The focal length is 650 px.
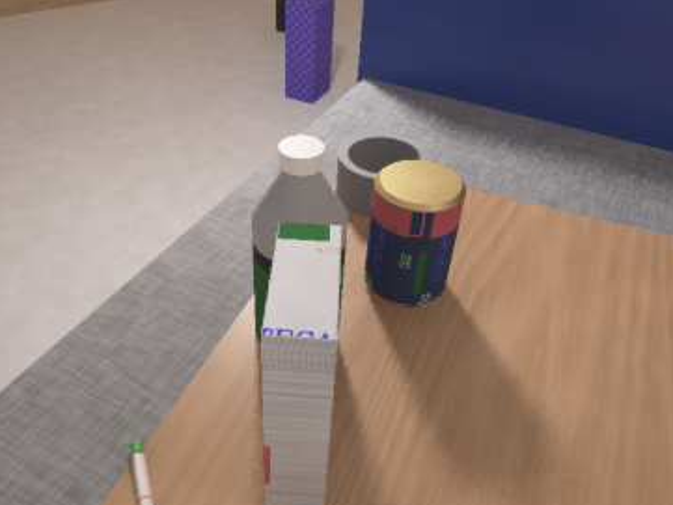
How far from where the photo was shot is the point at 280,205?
43.3cm

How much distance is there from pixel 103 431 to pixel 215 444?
0.271 ft

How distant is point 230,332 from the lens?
541 millimetres

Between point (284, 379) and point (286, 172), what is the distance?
0.481 feet

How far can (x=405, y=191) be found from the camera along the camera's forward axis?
1.713 feet

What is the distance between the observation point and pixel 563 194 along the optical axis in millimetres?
734

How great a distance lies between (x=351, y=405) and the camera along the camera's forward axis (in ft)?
1.609

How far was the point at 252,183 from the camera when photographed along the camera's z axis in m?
0.720

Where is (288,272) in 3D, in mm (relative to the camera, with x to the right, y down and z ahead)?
(-27, 11, 355)

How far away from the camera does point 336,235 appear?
1.259 ft

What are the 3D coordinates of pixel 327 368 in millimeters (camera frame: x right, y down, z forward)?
(-5, 59, 331)

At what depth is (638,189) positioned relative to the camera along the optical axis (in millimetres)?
750

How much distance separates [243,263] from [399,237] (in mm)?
164

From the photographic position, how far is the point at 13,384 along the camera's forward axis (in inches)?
19.08

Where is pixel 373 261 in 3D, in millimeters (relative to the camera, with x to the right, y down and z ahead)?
(32, 8, 564)
